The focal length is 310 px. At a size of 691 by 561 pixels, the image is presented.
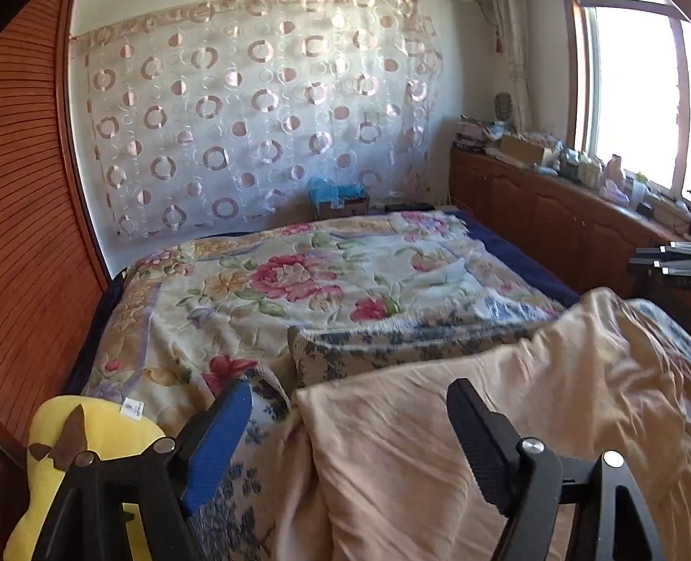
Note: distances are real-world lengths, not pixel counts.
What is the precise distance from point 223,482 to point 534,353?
28.0cm

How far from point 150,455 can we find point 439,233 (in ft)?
4.022

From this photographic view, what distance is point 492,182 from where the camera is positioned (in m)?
1.693

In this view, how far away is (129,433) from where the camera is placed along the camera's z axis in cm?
28.2

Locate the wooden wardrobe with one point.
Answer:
(9,219)

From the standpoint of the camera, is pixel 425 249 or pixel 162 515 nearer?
pixel 162 515

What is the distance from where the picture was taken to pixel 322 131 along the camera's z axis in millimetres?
1691

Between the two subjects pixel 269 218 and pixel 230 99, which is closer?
pixel 230 99

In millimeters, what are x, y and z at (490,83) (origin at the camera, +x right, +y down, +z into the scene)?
(1061, -1491, 1781)

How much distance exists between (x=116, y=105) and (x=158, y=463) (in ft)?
6.412

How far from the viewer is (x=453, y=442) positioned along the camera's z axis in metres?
0.179

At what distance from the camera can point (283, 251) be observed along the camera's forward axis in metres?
1.061

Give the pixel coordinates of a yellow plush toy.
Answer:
(75, 449)

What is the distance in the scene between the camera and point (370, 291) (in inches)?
32.89

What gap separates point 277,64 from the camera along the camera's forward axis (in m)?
1.397

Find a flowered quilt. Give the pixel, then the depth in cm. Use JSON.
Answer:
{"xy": [306, 278], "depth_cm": 91.8}

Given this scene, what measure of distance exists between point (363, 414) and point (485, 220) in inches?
75.72

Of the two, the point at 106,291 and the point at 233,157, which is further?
the point at 233,157

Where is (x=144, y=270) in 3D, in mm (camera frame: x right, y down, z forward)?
(-706, -48, 930)

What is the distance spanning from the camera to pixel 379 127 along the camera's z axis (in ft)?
5.766

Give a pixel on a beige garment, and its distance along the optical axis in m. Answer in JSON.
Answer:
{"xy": [406, 461], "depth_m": 0.170}
